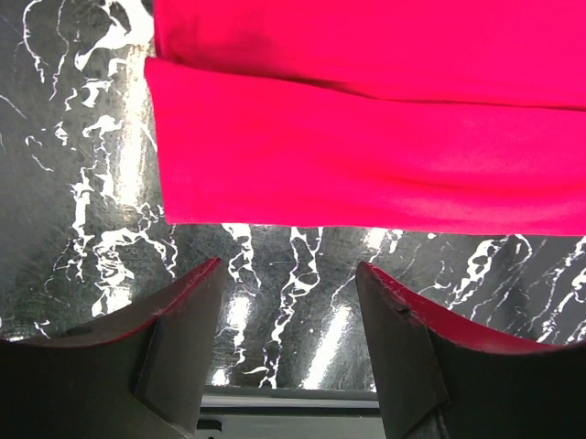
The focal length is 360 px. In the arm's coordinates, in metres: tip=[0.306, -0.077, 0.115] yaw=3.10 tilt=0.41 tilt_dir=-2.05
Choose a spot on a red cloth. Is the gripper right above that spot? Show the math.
Red cloth: at (424, 114)
Spot straight below the gripper: (264, 181)
Offset right in the picture ≈ 0.105 m
Offset up in the picture ≈ 0.040 m
Picture right, in the arm's axes = (cos(yaw), sin(yaw)) = (cos(3.10), sin(3.10)) = (-0.999, 0.042)
Picture up, in the arm's axes = (-sin(yaw), cos(yaw)) = (-0.042, -0.999)
Move = offset right × picture right + offset up × picture up = 0.105 × (-0.999, 0.042) + 0.040 × (-0.042, -0.999) = (-0.107, -0.036) m
Target = tip + move = (0.306, -0.077) + (-0.107, -0.036) = (0.199, -0.113) m
Distance to move = √((-0.107)² + (-0.036)²) = 0.113 m
Lined up (within 0.02 m)? 0.113 ≥ 0.02, so no
